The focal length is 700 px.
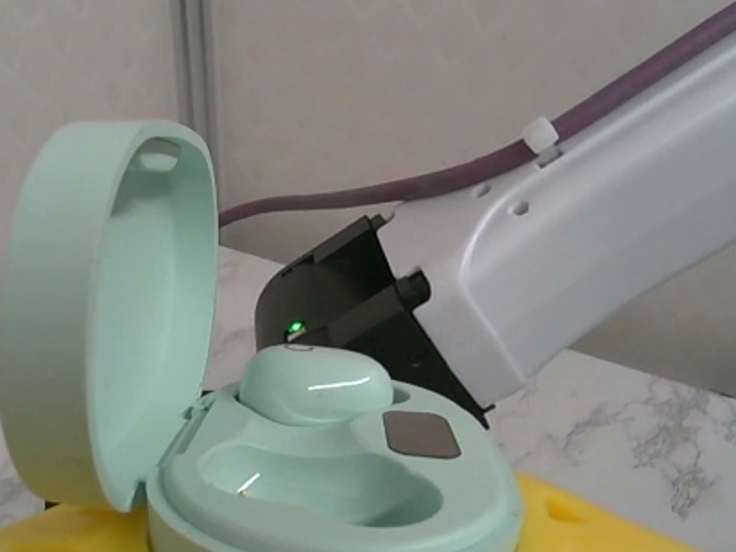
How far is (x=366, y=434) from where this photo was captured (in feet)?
0.281

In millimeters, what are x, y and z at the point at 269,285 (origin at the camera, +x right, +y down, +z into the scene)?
(-37, 4, 259)

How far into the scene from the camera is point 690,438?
613mm

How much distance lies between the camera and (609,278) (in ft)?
0.691

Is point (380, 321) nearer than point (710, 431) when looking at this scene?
Yes

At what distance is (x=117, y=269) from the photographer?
87 mm

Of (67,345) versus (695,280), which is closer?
(67,345)

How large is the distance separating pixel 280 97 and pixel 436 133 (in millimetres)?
198

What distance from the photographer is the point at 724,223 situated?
20.8 cm

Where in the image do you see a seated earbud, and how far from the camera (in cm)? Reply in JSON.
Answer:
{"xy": [317, 386], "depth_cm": 9.2}

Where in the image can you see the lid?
(97, 305)

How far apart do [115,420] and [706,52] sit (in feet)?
0.646

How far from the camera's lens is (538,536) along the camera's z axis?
2.93 inches

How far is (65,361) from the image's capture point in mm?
63

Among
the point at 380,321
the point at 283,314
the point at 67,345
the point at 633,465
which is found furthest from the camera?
the point at 633,465

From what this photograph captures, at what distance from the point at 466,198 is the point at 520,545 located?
159 millimetres

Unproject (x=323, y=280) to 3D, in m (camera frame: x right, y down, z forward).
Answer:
(-0.015, 0.002, 0.236)

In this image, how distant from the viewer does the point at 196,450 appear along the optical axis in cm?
8.1

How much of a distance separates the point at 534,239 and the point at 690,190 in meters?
0.045
